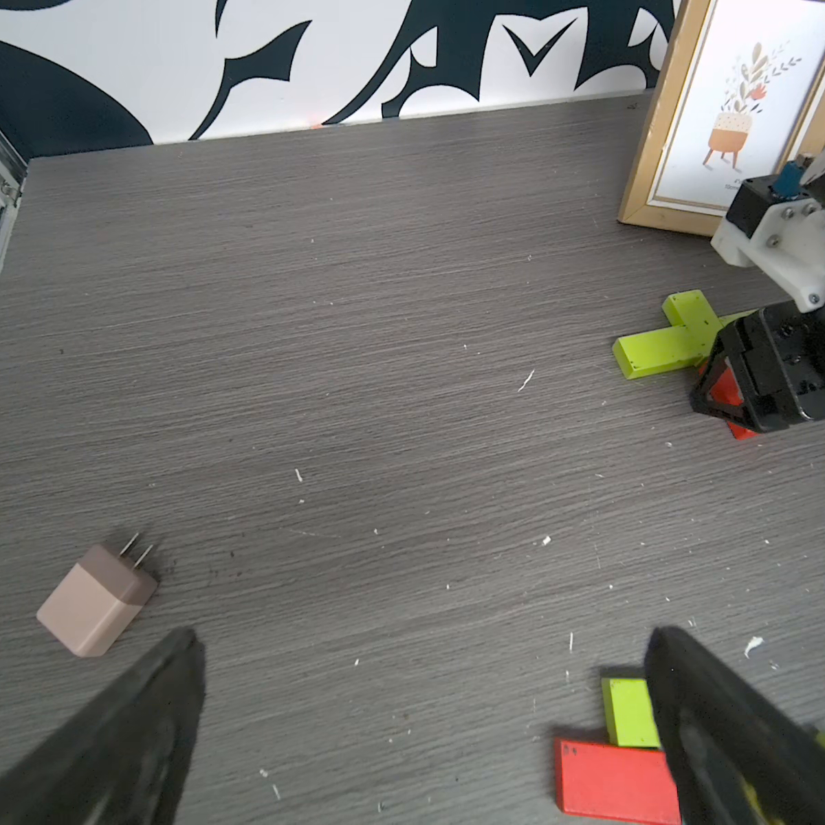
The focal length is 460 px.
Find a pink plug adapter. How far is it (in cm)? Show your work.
Pixel: (93, 606)
Opposite edges: (73, 566), (135, 617)
Span in pixels = √((135 − 73)² + (617 − 566)²) = 80 px
Physical span ≈ 4.7 cm
Depth = focal length × physical span / span in pixels = 460 × 4.7 / 80 = 27.0 cm
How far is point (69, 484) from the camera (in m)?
0.328
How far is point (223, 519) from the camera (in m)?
0.316
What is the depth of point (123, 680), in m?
0.075
